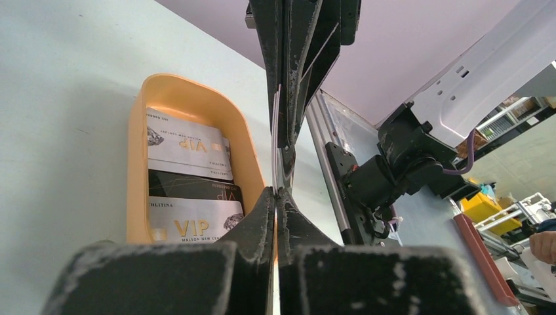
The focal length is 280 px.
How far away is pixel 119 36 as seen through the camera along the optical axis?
12.23 inches

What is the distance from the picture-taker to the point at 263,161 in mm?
340

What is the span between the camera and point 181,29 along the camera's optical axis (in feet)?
1.35

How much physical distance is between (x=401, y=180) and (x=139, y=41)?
362mm

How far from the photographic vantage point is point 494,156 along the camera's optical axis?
3.54m

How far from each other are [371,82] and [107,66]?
1.838 feet

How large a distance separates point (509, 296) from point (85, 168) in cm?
70.9

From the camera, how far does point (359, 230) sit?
36.2cm

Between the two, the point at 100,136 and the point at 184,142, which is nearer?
the point at 100,136

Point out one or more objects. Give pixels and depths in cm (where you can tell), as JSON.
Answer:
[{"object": "tan-yellow oval tray", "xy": [136, 164], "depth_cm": 19.2}, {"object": "thin credit card", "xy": [273, 125]}]

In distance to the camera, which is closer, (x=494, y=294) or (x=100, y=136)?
(x=100, y=136)

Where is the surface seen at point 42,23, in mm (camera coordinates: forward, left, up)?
(252, 214, 121)

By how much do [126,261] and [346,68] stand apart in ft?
2.15

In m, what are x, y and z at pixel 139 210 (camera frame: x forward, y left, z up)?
(0.168, 0.083, -0.031)

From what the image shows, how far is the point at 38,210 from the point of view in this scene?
165mm

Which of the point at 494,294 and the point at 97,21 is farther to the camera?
the point at 494,294

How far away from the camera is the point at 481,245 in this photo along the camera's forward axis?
2.025ft

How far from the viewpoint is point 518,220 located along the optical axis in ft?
10.03
